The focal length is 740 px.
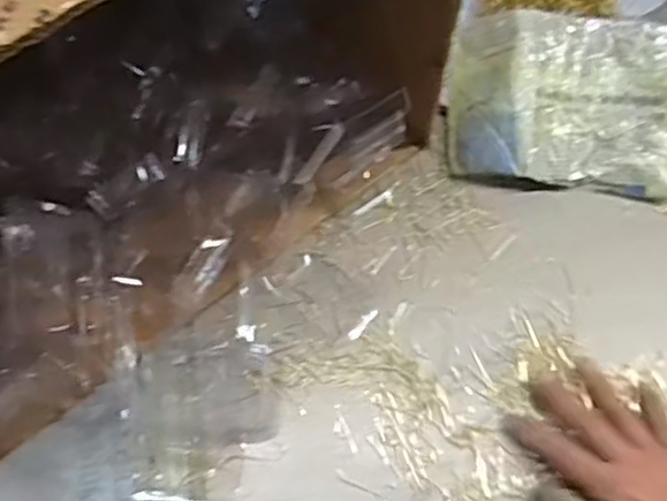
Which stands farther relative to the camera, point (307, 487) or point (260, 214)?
point (260, 214)

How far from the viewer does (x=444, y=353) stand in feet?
1.80

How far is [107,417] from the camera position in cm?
52.8

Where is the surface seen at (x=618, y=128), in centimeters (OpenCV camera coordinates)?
(23.7, -10.2, 61.6)

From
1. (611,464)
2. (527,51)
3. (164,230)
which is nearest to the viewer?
(611,464)

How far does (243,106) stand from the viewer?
0.55 meters

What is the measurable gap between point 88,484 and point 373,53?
14.73 inches

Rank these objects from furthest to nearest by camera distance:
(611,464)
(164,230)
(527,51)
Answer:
(527,51) > (164,230) > (611,464)

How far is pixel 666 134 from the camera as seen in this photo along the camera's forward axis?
1.988 ft

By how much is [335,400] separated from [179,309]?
13.9cm

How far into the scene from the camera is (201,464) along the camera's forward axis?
1.694ft

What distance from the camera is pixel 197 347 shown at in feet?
1.80

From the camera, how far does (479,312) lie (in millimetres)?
568

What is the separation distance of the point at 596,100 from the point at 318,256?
10.56 inches

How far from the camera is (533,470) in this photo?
50.4cm

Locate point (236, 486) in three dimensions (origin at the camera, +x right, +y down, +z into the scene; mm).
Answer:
(-67, 164, 508)

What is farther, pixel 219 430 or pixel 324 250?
pixel 324 250

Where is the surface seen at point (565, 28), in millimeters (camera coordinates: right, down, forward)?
(189, -181, 609)

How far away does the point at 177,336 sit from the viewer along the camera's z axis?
1.806 feet

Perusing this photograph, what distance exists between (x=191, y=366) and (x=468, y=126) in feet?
0.98

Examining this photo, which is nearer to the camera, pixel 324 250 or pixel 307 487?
pixel 307 487

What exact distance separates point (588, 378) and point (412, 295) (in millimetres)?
144

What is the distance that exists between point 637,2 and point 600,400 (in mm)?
410
